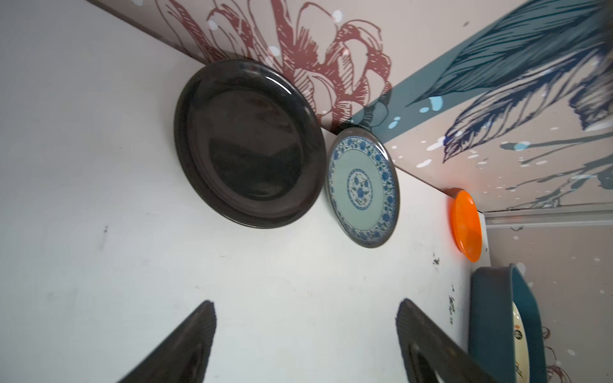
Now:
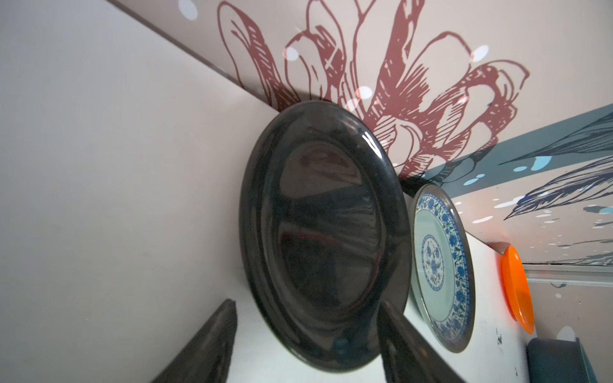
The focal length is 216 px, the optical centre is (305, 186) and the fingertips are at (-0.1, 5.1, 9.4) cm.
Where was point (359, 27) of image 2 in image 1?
[249, 3]
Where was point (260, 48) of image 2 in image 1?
[190, 22]
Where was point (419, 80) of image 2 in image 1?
[307, 39]
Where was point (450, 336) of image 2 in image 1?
[366, 239]
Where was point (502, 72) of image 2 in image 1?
[361, 28]
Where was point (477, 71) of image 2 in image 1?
[343, 29]
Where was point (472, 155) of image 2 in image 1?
[380, 99]
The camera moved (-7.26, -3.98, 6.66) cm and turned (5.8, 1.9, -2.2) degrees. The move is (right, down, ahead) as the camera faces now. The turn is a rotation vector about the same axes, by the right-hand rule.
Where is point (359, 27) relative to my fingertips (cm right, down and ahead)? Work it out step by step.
Same point in image 1: (249, 3)
Lens distortion: small
Without the rotation = (249, 3) rotated by (-5.8, -1.9, 2.2) degrees = (252, 34)
Shift in x = 252 - 359 = -107 px
Pixels from centre = 252 - 305 = -53 px
Depth = (focal length * move right - pixels from centre * move ahead) / shift = (216 * (-7.26) - (-53) * 6.66) / (-107) = (-1568.16 - (-352.98)) / (-107) = -1215.18 / (-107) = 11.4 cm
Right of the camera ~ 2.9 cm
Down from the camera ~ -7.9 cm
Offset = (right, down, depth) - fingertips = (2.9, -7.9, 11.4) - (-0.1, 5.1, 9.4) = (3.0, -13.0, 2.0) cm
Would closing now pinch that exact spot? no
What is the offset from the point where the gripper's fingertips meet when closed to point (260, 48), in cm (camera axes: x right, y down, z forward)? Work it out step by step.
Same point in image 1: (190, 22)
Lens distortion: small
Without the rotation = (190, 22) rotated by (-5.8, -1.9, 2.2) degrees = (195, 48)
Shift in x = 195 - 260 = -65 px
Pixels from centre = 195 - 305 = -110 px
Depth = (focal length * move right - pixels from centre * move ahead) / shift = (216 * (-7.26) - (-110) * 6.66) / (-65) = (-1568.16 - (-732.6)) / (-65) = -835.56 / (-65) = 12.9 cm
Right of the camera ~ -2.7 cm
Down from the camera ~ -7.7 cm
Offset = (right, down, depth) - fingertips = (-2.7, -7.7, 12.9) - (-0.1, 5.1, 9.4) = (-2.6, -12.8, 3.5) cm
Would closing now pinch that exact spot? no
